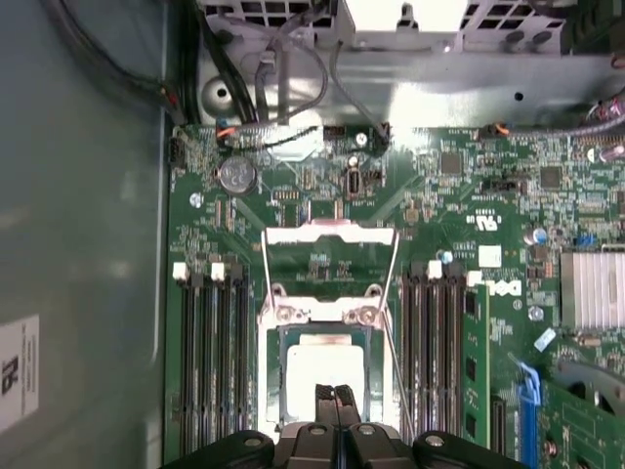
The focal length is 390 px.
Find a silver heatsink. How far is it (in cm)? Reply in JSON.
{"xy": [594, 289], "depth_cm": 20.9}
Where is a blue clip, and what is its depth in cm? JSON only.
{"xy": [526, 390], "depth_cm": 21.0}
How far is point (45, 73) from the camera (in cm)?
12.3
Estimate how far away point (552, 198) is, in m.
0.222
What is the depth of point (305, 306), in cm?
21.5
